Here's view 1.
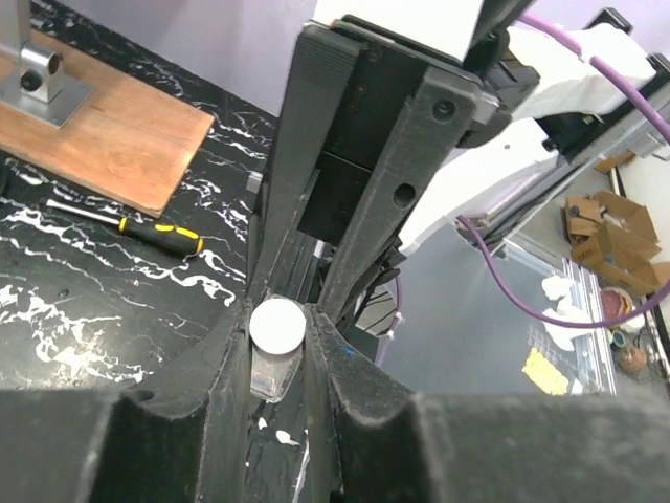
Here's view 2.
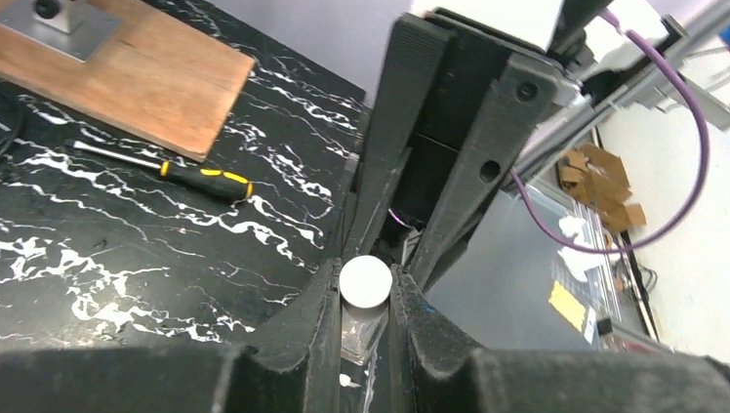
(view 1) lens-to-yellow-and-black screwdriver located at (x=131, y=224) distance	54 cm
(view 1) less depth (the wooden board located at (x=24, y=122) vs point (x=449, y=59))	point (x=449, y=59)
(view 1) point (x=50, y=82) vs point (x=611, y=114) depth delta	10 cm
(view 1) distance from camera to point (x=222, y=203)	65 cm
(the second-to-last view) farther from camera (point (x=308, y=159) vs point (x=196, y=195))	point (x=196, y=195)
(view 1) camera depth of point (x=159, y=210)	58 cm
